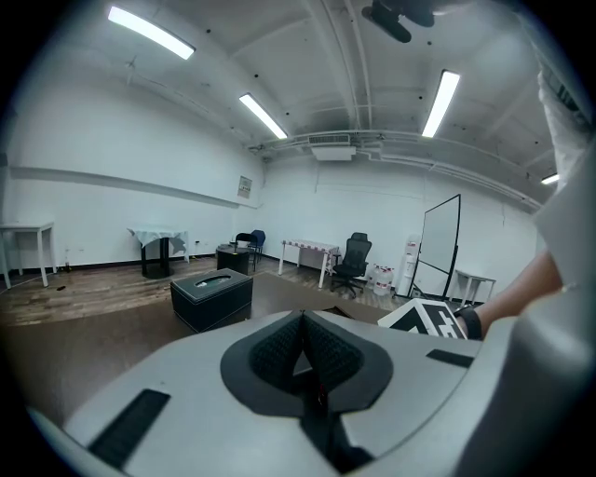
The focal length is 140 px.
closest between the surface at (260, 129) and the surface at (340, 141): the surface at (340, 141)
more remote of the surface at (253, 180) and the surface at (290, 115): the surface at (253, 180)
closest to lens, the surface at (228, 204) or the surface at (420, 234): the surface at (420, 234)
distance between the surface at (420, 234) and the surface at (290, 115): 13.7 ft
range to the surface at (209, 122): 8.0 ft
